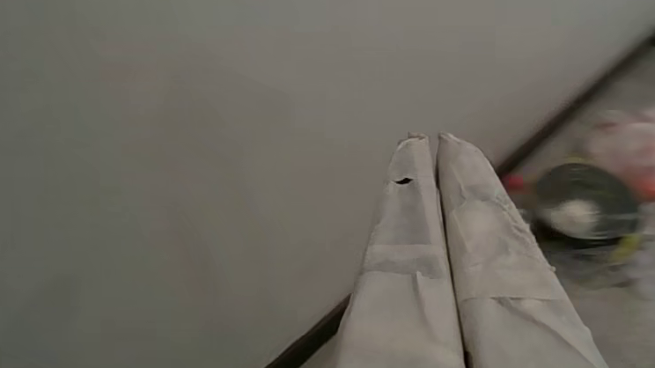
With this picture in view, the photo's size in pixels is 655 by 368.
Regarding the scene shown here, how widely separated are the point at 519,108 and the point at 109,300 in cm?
68.8

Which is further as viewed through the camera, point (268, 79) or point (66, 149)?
point (268, 79)

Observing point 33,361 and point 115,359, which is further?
point 115,359

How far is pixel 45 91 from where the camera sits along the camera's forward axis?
1.292 feet

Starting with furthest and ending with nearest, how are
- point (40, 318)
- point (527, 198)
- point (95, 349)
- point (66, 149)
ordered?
1. point (527, 198)
2. point (95, 349)
3. point (40, 318)
4. point (66, 149)

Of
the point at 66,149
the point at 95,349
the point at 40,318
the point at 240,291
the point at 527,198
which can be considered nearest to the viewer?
the point at 66,149

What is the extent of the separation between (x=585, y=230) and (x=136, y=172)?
0.650m

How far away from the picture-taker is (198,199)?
53.8 centimetres

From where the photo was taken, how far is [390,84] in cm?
63.6

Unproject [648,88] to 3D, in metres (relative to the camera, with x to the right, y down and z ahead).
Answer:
(0.688, -0.205, 1.152)

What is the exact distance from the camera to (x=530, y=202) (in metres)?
0.870

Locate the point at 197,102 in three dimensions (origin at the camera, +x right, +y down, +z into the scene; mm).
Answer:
(-106, -67, 483)

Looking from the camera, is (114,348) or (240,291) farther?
(240,291)

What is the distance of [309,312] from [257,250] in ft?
0.610

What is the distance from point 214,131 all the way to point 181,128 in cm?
3.4

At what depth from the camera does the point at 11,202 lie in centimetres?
41.8

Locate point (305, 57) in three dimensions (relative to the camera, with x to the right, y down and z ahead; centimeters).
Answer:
(-2.0, -12.0, 54.2)

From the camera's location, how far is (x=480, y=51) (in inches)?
29.32

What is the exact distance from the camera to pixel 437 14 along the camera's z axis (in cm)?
63.8

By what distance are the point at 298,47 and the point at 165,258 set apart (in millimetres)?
233

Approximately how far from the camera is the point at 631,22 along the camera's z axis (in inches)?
42.72

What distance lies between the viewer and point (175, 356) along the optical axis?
2.074 feet

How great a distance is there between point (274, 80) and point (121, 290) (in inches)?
9.21
